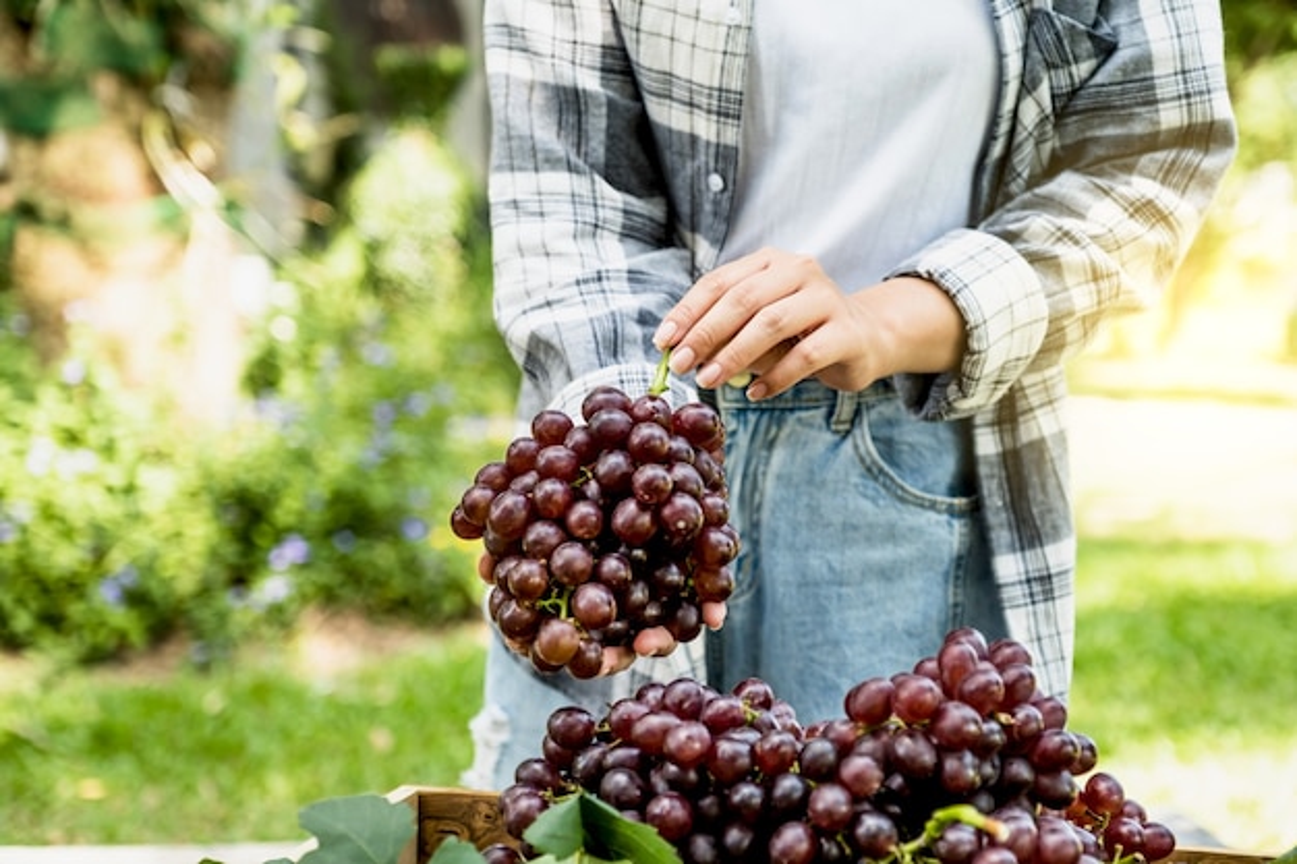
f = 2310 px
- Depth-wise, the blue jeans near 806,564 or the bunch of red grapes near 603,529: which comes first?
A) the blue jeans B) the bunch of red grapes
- B
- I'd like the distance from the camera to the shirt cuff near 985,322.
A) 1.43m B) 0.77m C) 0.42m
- A
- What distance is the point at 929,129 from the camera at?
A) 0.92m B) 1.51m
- B
